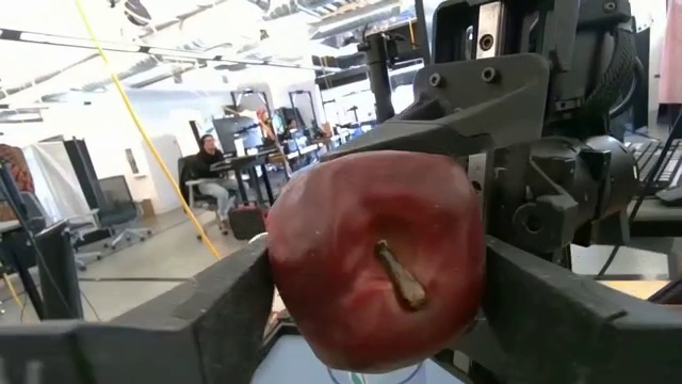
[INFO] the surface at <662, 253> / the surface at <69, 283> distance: 213.9 cm
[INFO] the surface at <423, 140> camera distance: 12.0 cm
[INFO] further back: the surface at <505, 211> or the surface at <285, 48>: the surface at <285, 48>
